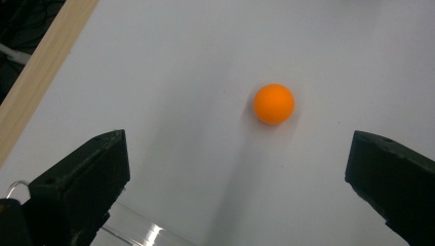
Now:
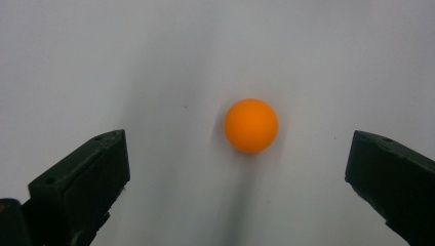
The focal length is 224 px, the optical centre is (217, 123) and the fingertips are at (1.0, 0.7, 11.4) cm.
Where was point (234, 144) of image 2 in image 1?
[259, 116]
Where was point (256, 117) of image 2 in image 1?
[278, 96]
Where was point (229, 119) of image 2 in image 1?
[257, 98]
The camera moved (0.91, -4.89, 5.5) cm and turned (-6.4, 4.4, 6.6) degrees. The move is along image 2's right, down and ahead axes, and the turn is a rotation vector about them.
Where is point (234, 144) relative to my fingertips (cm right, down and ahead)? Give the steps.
Match in image 1: (259, 116)
Lens distortion: small
Without the rotation = (259, 116) rotated by (6.4, -4.4, -6.6) degrees = (239, 87)
Shift in y = 87 - 144 = -57 px
Pixels from centre = 87 - 123 = -36 px
Depth = (focal length * move down - pixels from centre * move ahead) / shift = (224 * (-4.89) - (-36) * 5.5) / (-57) = (-1095.36 - (-198)) / (-57) = -897.36 / (-57) = 15.7 cm
Right of the camera = (x - centre x) * depth / focal length = (234 - 217) * 15.7 / 224 = 1.2 cm
Down from the camera = (y - centre y) * depth / focal length = (144 - 123) * 15.7 / 224 = 1.5 cm
Offset = (right, down, depth) - fingertips = (1.2, 1.5, 15.7) - (1.0, 0.7, 11.4) = (0.2, 0.8, 4.3) cm
Would closing now pinch that exact spot? no
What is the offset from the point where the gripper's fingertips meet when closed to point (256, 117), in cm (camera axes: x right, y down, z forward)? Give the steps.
Match in image 1: (278, 96)
Lens distortion: small
Without the rotation = (278, 96) rotated by (6.4, -4.4, -6.6) degrees = (256, 65)
Shift in y = 65 - 117 = -52 px
Pixels from centre = 65 - 123 = -58 px
Depth = (focal length * move down - pixels from centre * move ahead) / shift = (224 * (-4.89) - (-58) * 5.5) / (-52) = (-1095.36 - (-319)) / (-52) = -776.36 / (-52) = 14.9 cm
Right of the camera = (x - centre x) * depth / focal length = (256 - 217) * 14.9 / 224 = 2.6 cm
Down from the camera = (y - centre y) * depth / focal length = (117 - 123) * 14.9 / 224 = -0.4 cm
Offset = (right, down, depth) - fingertips = (2.6, -0.4, 14.9) - (1.0, 0.7, 11.4) = (1.6, -1.1, 3.5) cm
Would closing now pinch that exact spot? no
